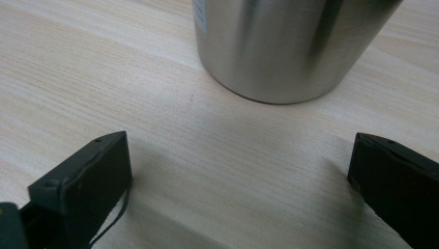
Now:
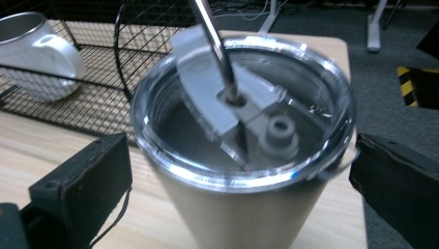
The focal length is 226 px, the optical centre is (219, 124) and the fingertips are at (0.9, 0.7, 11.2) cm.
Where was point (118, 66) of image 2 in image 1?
out of view
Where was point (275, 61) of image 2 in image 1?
out of view
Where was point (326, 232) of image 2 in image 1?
[405, 66]
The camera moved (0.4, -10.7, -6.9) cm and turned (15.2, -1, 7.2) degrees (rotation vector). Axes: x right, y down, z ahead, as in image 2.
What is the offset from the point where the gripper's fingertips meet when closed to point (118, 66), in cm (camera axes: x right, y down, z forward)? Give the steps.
Same point in image 1: out of view, so can't triangulate
Estimated depth ~ 19.3 cm
Right of the camera = (x - centre x) * depth / focal length = (118 - 219) * 19.3 / 226 = -8.6 cm
Down from the camera = (y - centre y) * depth / focal length = (66 - 124) * 19.3 / 226 = -5.0 cm
Offset = (right, down, depth) - fingertips = (-8.6, -5.0, 19.3) - (0.9, 0.7, 11.2) = (-9.5, -5.7, 8.1) cm
Between the fingers? no
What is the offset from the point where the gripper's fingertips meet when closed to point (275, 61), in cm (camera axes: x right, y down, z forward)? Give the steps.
Same point in image 1: out of view, so can't triangulate
Estimated depth ~ 11.8 cm
Right of the camera = (x - centre x) * depth / focal length = (275 - 219) * 11.8 / 226 = 2.9 cm
Down from the camera = (y - centre y) * depth / focal length = (61 - 124) * 11.8 / 226 = -3.3 cm
Offset = (right, down, depth) - fingertips = (2.9, -3.3, 11.8) - (0.9, 0.7, 11.2) = (2.0, -4.0, 0.6) cm
Between the fingers? no
